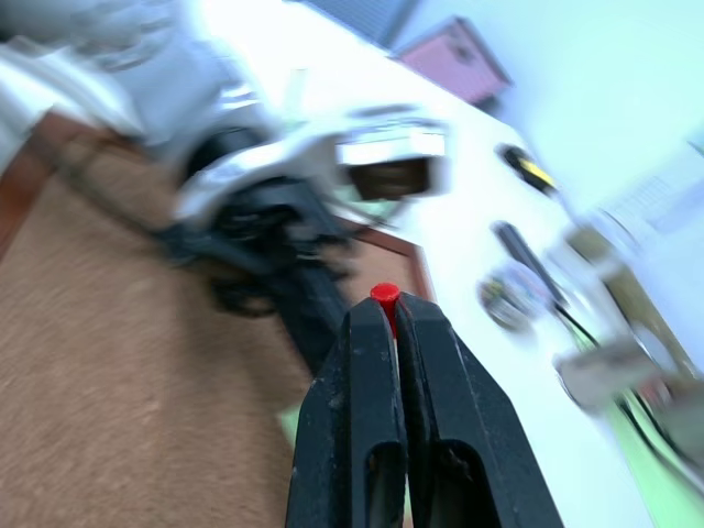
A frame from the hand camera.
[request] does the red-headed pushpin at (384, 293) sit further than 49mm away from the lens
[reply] yep
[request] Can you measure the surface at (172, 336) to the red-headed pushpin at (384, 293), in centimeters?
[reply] roughly 15.9cm
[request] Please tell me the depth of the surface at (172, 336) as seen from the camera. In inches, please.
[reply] roughly 8.7in
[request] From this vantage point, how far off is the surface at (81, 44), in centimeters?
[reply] roughly 20.0cm
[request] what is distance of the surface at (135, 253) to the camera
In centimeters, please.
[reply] roughly 24.1cm
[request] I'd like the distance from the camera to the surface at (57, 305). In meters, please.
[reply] roughly 0.201m
